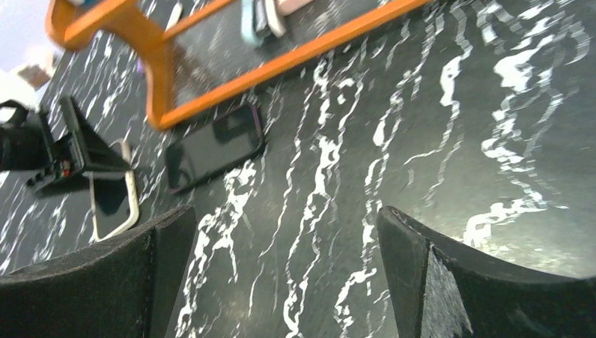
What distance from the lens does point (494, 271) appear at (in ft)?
0.230

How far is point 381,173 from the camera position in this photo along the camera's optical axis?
0.312 m

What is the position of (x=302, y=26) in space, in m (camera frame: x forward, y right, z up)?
(0.422, 0.006, 0.184)

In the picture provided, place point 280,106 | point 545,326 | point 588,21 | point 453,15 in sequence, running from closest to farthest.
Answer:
point 545,326 < point 588,21 < point 453,15 < point 280,106

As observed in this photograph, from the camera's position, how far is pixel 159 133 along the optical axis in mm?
484

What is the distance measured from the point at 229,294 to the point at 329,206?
0.466 feet

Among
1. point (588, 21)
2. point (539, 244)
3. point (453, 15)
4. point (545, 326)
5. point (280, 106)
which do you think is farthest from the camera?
point (280, 106)

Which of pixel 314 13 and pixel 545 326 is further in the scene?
pixel 314 13

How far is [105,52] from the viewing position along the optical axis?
0.646 meters

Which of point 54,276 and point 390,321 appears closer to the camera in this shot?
point 54,276

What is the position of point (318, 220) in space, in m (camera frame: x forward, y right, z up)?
(0.325, 0.021, -0.052)

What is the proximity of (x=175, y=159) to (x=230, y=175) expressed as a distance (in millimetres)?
93

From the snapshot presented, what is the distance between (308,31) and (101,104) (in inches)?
16.13

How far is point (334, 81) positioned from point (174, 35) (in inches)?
11.84

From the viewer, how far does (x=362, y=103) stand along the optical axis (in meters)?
0.347

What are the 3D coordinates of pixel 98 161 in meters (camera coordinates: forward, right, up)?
(0.416, -0.256, 0.010)

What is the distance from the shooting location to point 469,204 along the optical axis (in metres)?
0.269

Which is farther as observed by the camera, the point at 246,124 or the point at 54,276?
the point at 246,124

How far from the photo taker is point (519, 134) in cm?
27.0

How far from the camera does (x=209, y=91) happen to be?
463 mm

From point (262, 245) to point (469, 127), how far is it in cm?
23.2

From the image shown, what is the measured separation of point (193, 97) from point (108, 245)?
41.2cm

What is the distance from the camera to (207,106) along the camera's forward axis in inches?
16.78
